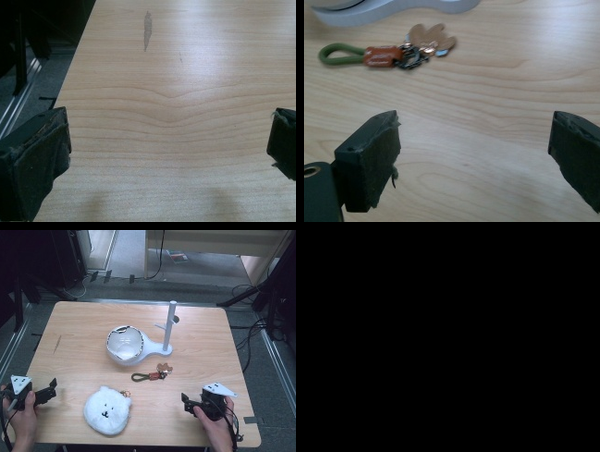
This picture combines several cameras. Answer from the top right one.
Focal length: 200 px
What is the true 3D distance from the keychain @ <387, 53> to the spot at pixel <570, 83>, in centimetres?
17.3 cm
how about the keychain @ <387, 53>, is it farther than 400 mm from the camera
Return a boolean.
false
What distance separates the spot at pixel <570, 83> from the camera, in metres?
0.166 m
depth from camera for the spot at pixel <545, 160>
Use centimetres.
13.8 cm
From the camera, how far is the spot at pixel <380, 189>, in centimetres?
7.6 cm
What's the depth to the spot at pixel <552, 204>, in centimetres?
12.3 cm
